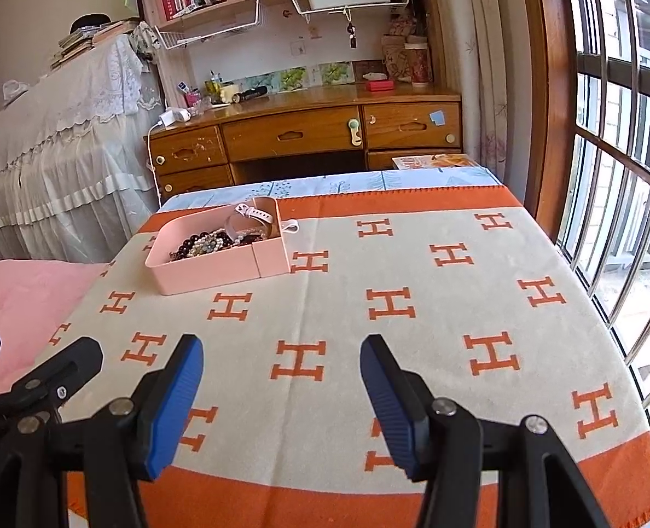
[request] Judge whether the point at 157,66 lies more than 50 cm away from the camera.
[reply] yep
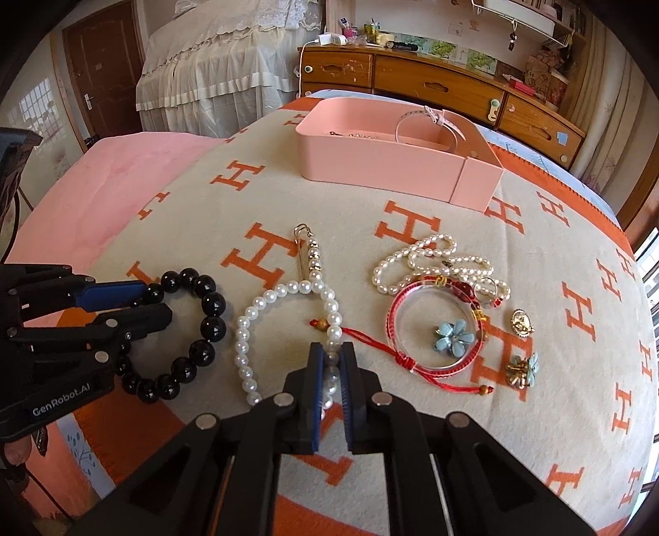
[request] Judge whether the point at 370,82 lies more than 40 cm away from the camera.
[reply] yep
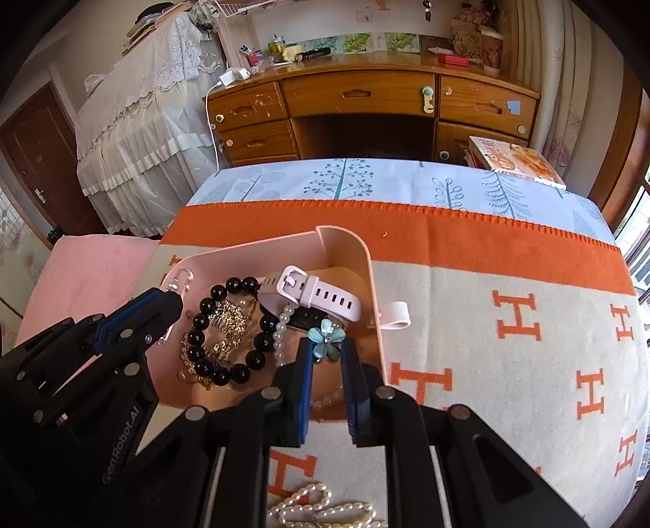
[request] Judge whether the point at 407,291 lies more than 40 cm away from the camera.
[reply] nope
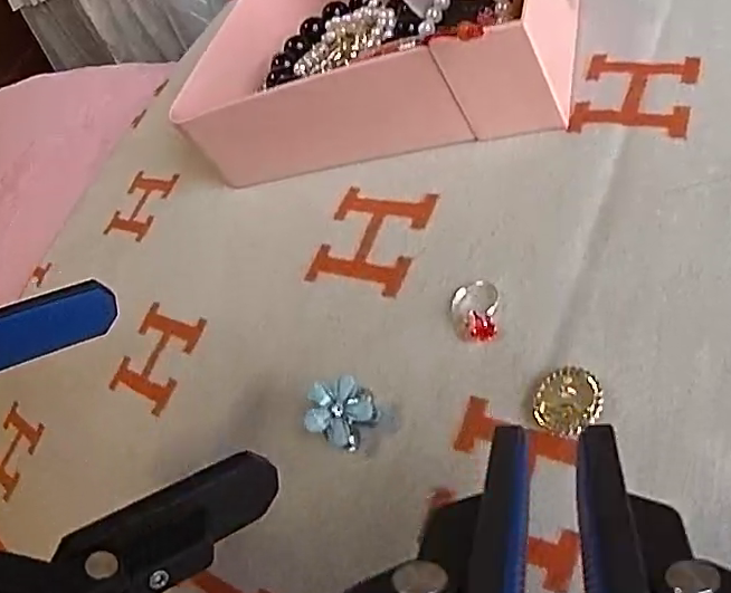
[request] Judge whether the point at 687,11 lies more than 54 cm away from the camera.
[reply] nope
